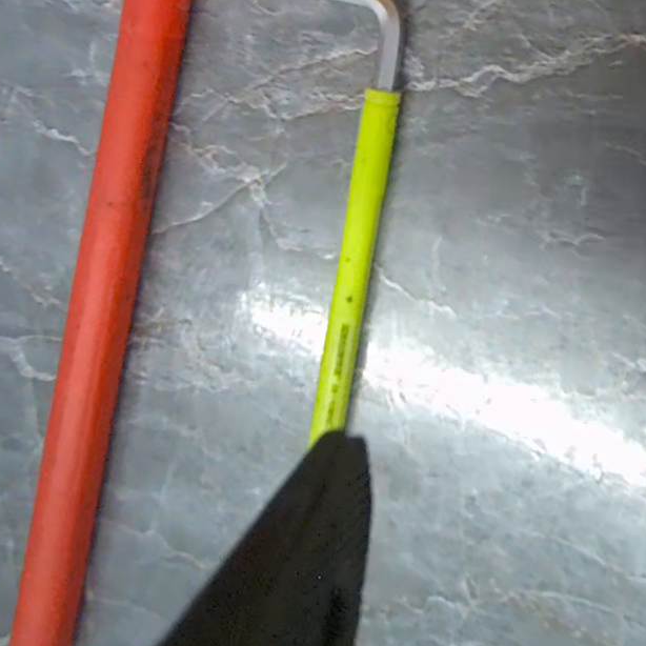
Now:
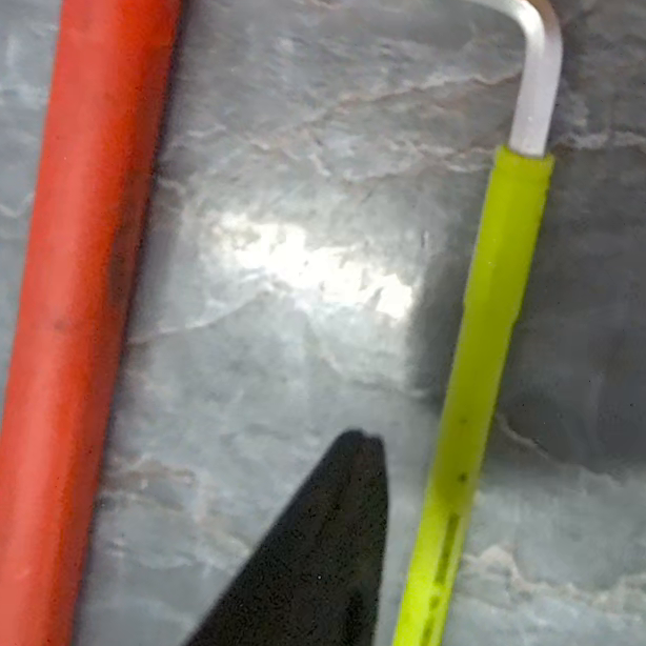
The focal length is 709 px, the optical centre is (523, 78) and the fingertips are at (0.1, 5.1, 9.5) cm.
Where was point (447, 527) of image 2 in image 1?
[341, 334]
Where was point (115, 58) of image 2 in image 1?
[150, 43]
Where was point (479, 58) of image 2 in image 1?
[359, 39]
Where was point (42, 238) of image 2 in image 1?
[103, 158]
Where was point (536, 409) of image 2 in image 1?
[401, 263]
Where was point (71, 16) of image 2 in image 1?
[126, 21]
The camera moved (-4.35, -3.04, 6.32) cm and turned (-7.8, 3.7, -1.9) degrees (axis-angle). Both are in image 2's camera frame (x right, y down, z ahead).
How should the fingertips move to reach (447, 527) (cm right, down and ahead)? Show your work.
Match in image 1: (341, 334)
Lens distortion: small
Without the rotation = (341, 334) rotated by (7.8, -3.7, 1.9) degrees = (293, 226)
Shift in y = 226 - 527 = -301 px
Pixels from centre = 226 - 78 = 148 px
Depth = (focal length × move down - pixels from centre × move ahead) / shift = (709 × (-3.04) - 148 × 6.32) / (-301) = (-2155.36 - 935.36) / (-301) = -3090.72 / (-301) = 10.3 cm
Right of the camera ≈ -1.1 cm
Down from the camera ≈ 6.1 cm
From the fingertips = (right, down, depth) - fingertips = (-1.1, 6.1, 10.3) - (0.1, 5.1, 9.5) = (-1.2, 1.0, 0.8) cm
Between the fingers? maybe
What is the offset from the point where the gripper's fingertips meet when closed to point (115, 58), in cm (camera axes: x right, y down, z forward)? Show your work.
Match in image 1: (150, 43)
Lens distortion: small
Without the rotation = (150, 43) rotated by (7.8, -3.7, 1.9) degrees = (85, -72)
Shift in y = -72 - 58 = -130 px
Pixels from centre = -72 - 78 = -150 px
Depth = (focal length × move down - pixels from centre × move ahead) / shift = (709 × (-3.04) - (-150) × 6.32) / (-130) = (-2155.36 - (-948)) / (-130) = -1207.36 / (-130) = 9.3 cm
Right of the camera = (x - centre x) × depth / focal length = (115 - 523) × 9.3 / 709 = -5.4 cm
Down from the camera = (y - centre y) × depth / focal length = (58 - 78) × 9.3 / 709 = -0.3 cm
From the fingertips = (right, down, depth) - fingertips = (-5.4, -0.3, 9.3) - (0.1, 5.1, 9.5) = (-5.5, -5.4, -0.2) cm
Between the fingers? no
